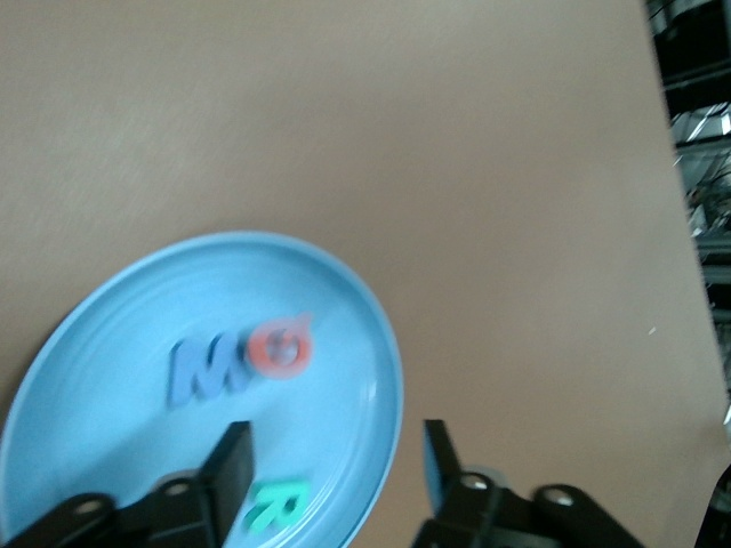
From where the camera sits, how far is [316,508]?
0.265 metres

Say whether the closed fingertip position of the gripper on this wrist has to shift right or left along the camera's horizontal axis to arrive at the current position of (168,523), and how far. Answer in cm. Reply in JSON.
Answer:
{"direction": "left", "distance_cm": 3.2}

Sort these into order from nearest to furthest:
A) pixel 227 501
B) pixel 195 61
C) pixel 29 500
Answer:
pixel 227 501
pixel 29 500
pixel 195 61

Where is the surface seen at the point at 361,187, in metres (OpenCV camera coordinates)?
(-0.004, -0.058, 0.291)

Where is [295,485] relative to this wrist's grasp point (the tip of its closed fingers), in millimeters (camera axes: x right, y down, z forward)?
(-31, 61, 89)

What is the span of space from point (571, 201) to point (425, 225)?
20.3 centimetres

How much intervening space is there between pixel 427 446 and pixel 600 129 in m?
0.457

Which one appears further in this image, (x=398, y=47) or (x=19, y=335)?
(x=398, y=47)

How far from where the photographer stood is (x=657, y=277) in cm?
57.0

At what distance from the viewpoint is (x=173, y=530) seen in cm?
9.0

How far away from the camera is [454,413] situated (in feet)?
1.134

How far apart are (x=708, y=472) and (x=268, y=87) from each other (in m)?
0.857

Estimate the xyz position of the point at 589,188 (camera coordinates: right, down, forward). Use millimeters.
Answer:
(234, -91, 462)

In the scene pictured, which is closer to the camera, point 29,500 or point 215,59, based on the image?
point 29,500

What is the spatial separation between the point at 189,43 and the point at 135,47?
1.04 inches

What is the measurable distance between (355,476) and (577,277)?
308 mm

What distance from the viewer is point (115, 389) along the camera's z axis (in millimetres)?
204

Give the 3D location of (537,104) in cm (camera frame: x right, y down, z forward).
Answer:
(15.6, -15.8, 40.4)

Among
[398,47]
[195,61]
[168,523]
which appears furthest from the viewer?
[398,47]

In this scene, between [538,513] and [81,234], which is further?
[81,234]

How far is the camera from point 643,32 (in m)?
0.530

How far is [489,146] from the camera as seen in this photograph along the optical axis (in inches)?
14.36

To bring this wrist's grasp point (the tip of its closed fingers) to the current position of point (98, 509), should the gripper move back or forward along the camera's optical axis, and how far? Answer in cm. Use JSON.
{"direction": "back", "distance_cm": 6.2}

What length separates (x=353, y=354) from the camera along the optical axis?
279mm

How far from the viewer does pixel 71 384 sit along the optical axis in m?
0.191

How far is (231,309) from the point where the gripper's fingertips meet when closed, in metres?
0.105

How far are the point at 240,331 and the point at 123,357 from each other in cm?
5.7
